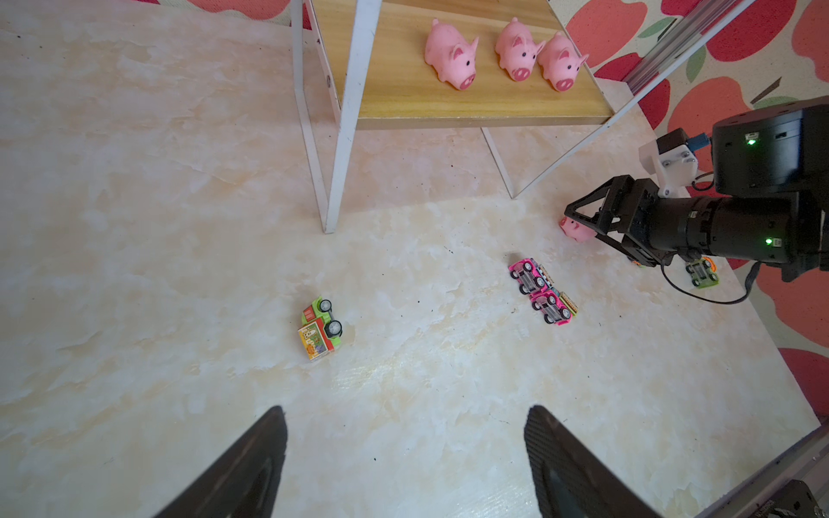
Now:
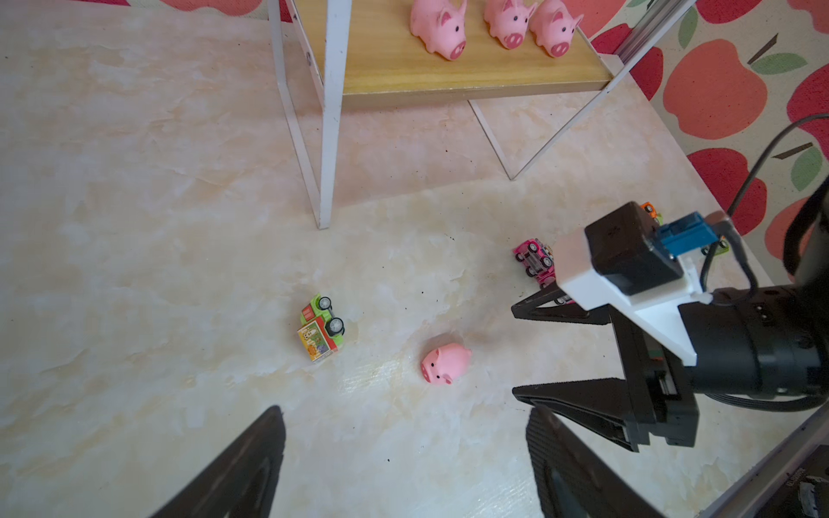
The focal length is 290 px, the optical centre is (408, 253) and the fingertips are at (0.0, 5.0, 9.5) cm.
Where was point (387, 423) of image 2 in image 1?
[376, 424]
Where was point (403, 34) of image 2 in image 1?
[417, 62]
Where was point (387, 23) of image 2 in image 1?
[404, 50]
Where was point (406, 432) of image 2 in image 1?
[394, 434]
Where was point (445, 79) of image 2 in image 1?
[454, 108]
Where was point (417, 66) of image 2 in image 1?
[428, 94]
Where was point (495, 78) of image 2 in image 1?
[501, 109]
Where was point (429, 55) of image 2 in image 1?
[441, 83]
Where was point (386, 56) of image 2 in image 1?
[400, 83]
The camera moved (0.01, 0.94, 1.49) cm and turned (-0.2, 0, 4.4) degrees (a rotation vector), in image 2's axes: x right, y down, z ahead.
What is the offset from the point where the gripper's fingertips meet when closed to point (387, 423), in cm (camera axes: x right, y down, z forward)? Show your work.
Match in image 1: (376, 424)
Lens distortion: small
Without the rotation = (376, 424) rotated by (0.2, 0, -4.4) degrees = (389, 425)
Shift in x = 389 − 387 = 2 px, too small to triangulate
Depth by eye ≈ 26.5 cm
Right of the camera ≈ -1.9 cm
Down from the camera ≈ 14.5 cm
From the fingertips = (right, down, depth) − fingertips = (-1.9, 14.5, 26.5) − (0.0, 5.0, 9.5) = (-1.9, 9.5, 17.0) cm
Would the fingertips close on that exact spot? no
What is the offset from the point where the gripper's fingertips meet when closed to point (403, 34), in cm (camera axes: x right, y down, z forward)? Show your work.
Match in image 1: (417, 62)
Lens distortion: small
Without the rotation = (417, 62) rotated by (0.2, 0, -4.4) degrees = (402, 60)
Shift in y = 60 − 34 = 26 px
Pixels from centre = 60 − 253 = -193 px
Depth = (focal length × move down − pixels from centre × move ahead) / shift = (290 × 0.94 − (-193) × 1.49) / 26 = (272.6 − (-287.57)) / 26 = 560.17 / 26 = 21.5 cm
Right of the camera ≈ -0.4 cm
Down from the camera ≈ -15.2 cm
From the fingertips = (right, down, depth) − fingertips = (-0.4, -15.2, 21.5) − (0.0, 5.0, 9.5) = (-0.4, -20.2, 12.0) cm
Would the fingertips close on that exact spot? no
